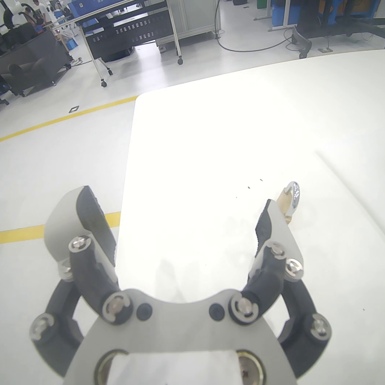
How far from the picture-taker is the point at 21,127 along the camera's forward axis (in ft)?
6.726

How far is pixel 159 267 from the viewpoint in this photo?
8.54 inches

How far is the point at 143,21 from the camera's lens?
197.2cm

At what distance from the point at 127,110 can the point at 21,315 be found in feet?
5.960

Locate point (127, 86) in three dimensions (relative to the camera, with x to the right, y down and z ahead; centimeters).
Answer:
(-80.0, -130.7, 208.0)

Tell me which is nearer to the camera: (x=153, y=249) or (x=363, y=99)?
(x=153, y=249)

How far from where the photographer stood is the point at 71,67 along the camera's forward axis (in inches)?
120.27

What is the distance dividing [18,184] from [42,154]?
0.370 meters

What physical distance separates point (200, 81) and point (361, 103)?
0.353 meters

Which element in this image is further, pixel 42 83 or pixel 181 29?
pixel 42 83

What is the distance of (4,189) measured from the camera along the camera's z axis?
4.734 feet

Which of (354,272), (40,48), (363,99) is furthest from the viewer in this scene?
(40,48)

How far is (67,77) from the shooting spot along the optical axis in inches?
108.48

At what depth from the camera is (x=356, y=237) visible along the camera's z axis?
202 mm

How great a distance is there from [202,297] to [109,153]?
1489mm

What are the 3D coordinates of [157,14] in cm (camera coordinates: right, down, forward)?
(-41.3, -213.1, 194.1)

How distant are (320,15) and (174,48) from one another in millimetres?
1880

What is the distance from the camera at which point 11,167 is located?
1609 millimetres

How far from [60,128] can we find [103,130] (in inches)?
25.28

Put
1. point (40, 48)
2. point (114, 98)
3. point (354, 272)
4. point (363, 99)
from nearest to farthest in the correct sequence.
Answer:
1. point (354, 272)
2. point (363, 99)
3. point (114, 98)
4. point (40, 48)

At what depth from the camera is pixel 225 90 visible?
0.410 meters

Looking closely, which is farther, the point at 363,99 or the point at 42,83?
the point at 42,83

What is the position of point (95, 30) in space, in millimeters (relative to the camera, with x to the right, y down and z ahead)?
(-1227, -2067, 2022)
